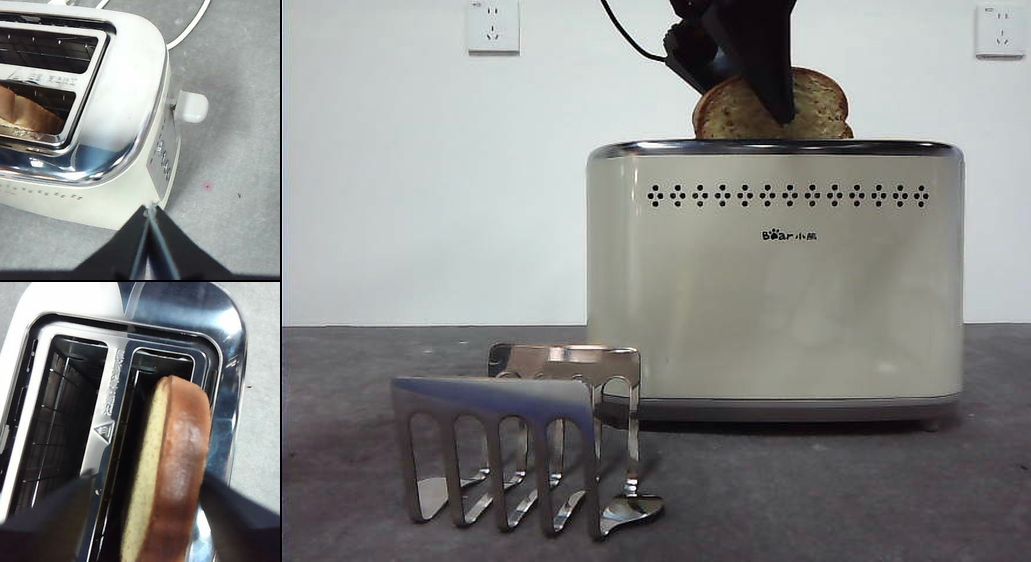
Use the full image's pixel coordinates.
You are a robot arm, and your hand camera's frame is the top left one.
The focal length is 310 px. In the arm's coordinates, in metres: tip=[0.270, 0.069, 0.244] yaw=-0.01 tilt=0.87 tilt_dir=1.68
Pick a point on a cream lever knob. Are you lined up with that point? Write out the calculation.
Cream lever knob: at (191, 106)
Spot straight below the gripper: (182, 276)
Offset right in the picture ≈ 0.020 m
Offset up in the picture ≈ 0.121 m
Picture right, in the arm's axes = (cos(yaw), sin(yaw)) = (cos(-0.01), sin(-0.01)) = (1.000, -0.010)
Picture up, in the arm's axes = (-sin(yaw), cos(yaw)) = (0.010, 1.000)
Move = offset right × picture right + offset up × picture up = 0.020 × (1.000, -0.010) + 0.121 × (0.010, 1.000) = (0.021, 0.121) m
Target = tip + move = (0.270, 0.069) + (0.021, 0.121) = (0.291, 0.190) m
Length of the move = √(0.021² + 0.121²) = 0.123 m
Lined up (within 0.02 m)? 0.123 ≥ 0.02, so no
